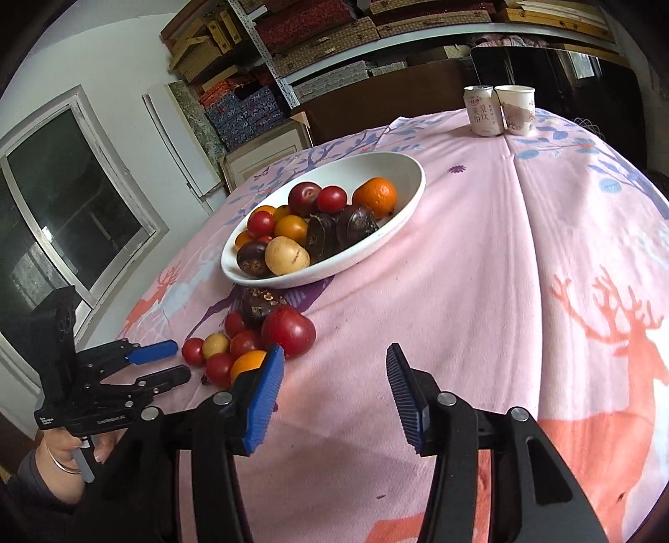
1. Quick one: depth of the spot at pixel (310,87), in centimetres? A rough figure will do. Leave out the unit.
103
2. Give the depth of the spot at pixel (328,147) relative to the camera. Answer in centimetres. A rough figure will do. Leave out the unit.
58
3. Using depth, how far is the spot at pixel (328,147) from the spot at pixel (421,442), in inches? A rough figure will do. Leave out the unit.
26
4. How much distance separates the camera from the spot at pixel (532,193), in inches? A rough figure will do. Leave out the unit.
8
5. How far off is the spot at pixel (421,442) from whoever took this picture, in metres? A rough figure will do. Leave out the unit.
0.06
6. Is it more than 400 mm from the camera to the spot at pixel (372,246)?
no
